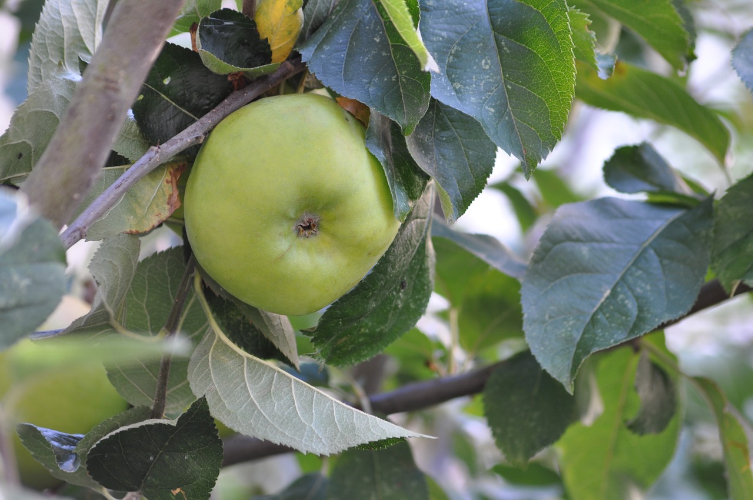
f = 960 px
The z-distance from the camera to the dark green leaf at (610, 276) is 395 millimetres.
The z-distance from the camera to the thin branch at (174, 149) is 280 millimetres.
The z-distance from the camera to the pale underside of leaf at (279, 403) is 296 millimetres.
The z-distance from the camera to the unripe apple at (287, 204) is 288 millimetres.
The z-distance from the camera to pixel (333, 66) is 300 millimetres.
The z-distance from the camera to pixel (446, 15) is 314 millimetres.
